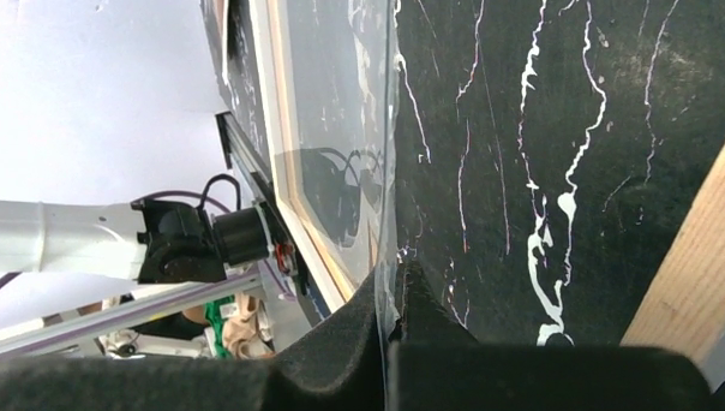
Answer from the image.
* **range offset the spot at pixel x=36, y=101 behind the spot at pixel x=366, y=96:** 49.4 cm
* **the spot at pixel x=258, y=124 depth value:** 56.6 cm
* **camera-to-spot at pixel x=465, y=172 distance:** 18.7 cm
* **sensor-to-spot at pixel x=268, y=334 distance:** 107.7 cm
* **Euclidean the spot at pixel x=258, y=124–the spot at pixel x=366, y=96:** 33.1 cm
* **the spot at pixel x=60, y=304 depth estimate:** 89.5 cm
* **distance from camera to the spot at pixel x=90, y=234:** 51.4 cm
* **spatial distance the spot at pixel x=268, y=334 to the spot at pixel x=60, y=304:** 36.3 cm
